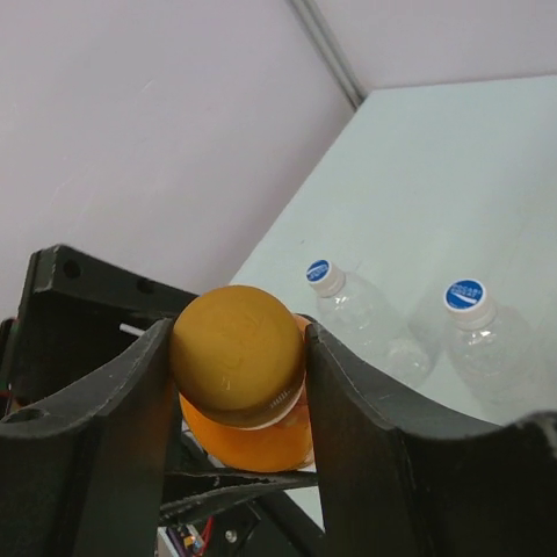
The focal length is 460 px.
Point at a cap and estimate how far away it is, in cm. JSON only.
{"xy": [469, 304], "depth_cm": 30.8}
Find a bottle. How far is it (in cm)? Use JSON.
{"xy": [356, 312], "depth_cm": 43.8}
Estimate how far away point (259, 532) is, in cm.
53.8
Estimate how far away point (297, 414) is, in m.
0.163
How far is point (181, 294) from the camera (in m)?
0.206
